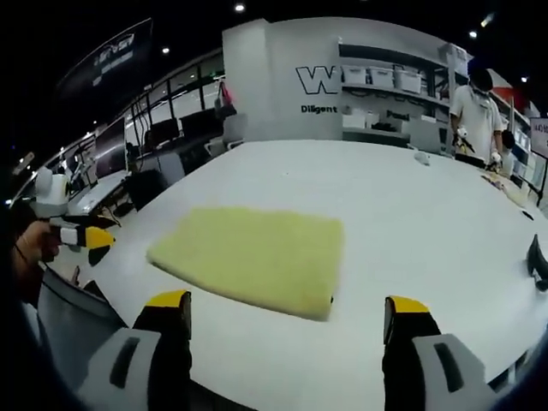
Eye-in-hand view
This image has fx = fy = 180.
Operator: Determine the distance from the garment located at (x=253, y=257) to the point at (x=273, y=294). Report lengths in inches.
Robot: 3.3 in.
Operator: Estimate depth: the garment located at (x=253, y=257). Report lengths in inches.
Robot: 11.8 in.
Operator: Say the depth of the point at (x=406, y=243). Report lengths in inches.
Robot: 11.2 in.
